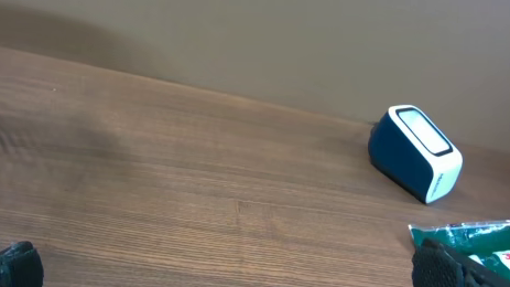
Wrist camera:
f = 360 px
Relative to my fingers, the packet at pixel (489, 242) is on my right.
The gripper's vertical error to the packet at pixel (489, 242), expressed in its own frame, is 0.21 metres down.
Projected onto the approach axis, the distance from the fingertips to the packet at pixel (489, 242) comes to 0.23 metres.
